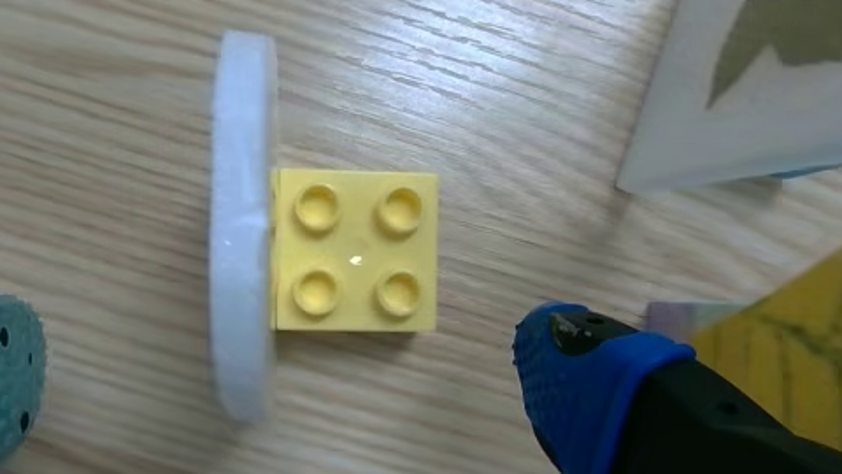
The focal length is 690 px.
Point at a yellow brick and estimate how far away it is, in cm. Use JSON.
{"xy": [355, 257], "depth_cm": 14.3}
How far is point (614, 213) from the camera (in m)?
0.163
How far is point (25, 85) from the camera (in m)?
0.159
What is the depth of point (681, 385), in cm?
8.7
